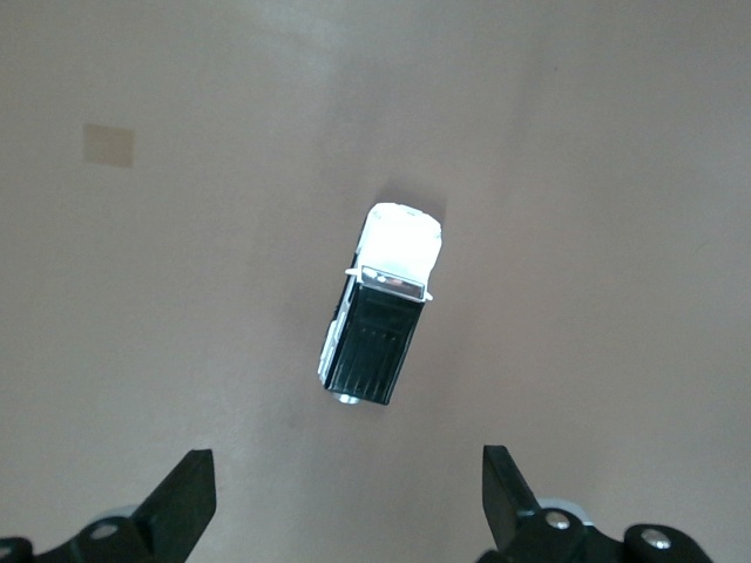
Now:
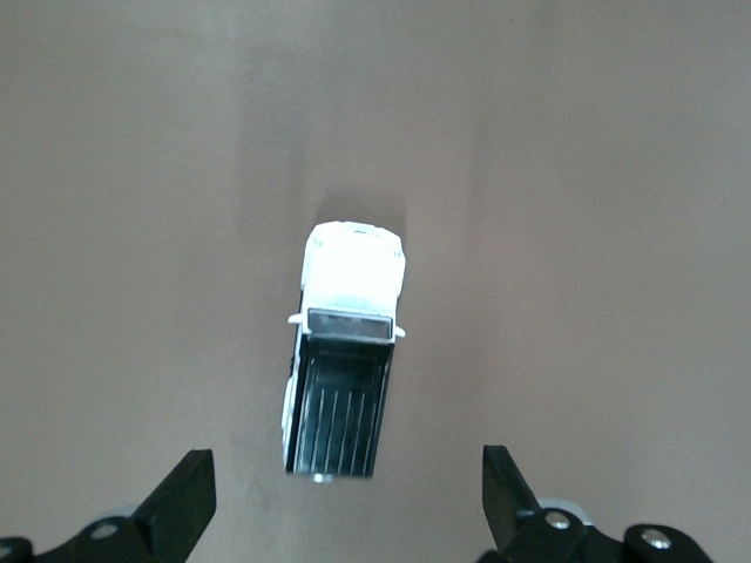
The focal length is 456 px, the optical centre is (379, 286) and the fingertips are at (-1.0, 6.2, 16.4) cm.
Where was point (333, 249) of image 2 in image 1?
[389, 223]
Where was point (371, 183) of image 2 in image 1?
[424, 178]
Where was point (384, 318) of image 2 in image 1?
[418, 284]
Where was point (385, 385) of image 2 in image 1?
[411, 335]
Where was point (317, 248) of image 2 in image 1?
[376, 220]
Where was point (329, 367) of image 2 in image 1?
[372, 312]
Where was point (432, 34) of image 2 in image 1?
[492, 69]
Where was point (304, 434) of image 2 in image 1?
[344, 360]
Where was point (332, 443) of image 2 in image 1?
[363, 372]
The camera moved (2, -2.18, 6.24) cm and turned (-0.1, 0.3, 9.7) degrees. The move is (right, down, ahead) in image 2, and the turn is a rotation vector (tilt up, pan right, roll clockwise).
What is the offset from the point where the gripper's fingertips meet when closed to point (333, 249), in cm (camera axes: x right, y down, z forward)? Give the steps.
Match in image 1: (389, 223)
Lens distortion: small
With the camera's turn undone = (389, 223) rotated by (0.1, -0.3, -9.7) degrees = (376, 222)
Shift in x = 376 - 333 = 43 px
Pixels from centre = 376 - 379 = -3 px
Depth = (focal length · move right - pixels from centre · move ahead) / shift = (456 · 2 - (-3) · 6.24) / 43 = (912 - (-18.72)) / 43 = 930.72 / 43 = 21.6 cm
Right of the camera = (x - centre x) · depth / focal length = (333 - 379) · 21.6 / 456 = -2.2 cm
Down from the camera = (y - centre y) · depth / focal length = (249 - 286) · 21.6 / 456 = -1.8 cm
From the fingertips = (right, down, depth) - fingertips = (-2.2, -1.8, 21.6) - (-1.0, 6.2, 16.4) = (-1.2, -8.0, 5.2) cm
If I closed now, would that point be between the fingertips? no
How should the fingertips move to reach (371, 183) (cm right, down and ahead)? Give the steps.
Match in image 1: (424, 178)
Lens distortion: small
With the camera's turn undone = (424, 178) rotated by (0.1, -0.3, -9.7) degrees = (403, 171)
Shift in x = 403 - 371 = 32 px
Pixels from centre = 403 - 379 = 24 px
Depth = (focal length · move right - pixels from centre · move ahead) / shift = (456 · 2 - 24 · 6.24) / 32 = (912 - 149.76) / 32 = 762.24 / 32 = 23.8 cm
Right of the camera = (x - centre x) · depth / focal length = (371 - 379) · 23.8 / 456 = -0.4 cm
Down from the camera = (y - centre y) · depth / focal length = (183 - 286) · 23.8 / 456 = -5.4 cm
From the fingertips = (right, down, depth) - fingertips = (-0.4, -5.4, 23.8) - (-1.0, 6.2, 16.4) = (0.6, -11.6, 7.4) cm
If I closed now, would that point be between the fingertips? no
